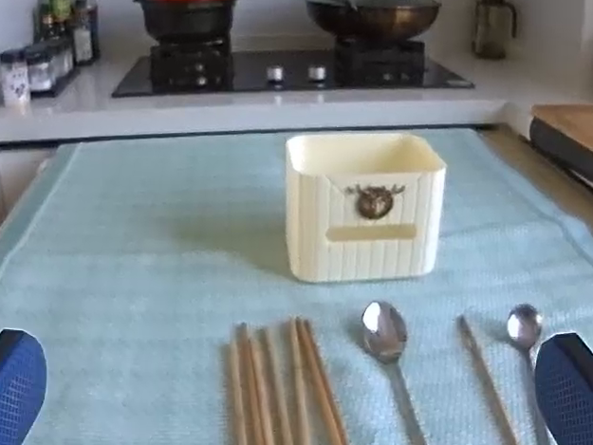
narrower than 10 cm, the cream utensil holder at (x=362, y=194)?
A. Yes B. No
B.
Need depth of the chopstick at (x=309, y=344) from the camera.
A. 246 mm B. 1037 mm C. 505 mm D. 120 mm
C.
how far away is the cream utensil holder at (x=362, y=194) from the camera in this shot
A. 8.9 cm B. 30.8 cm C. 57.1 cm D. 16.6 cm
C.
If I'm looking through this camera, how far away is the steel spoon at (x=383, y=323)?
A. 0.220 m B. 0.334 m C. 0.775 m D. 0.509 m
D.
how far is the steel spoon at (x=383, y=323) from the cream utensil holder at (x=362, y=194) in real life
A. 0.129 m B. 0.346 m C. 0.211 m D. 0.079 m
A.
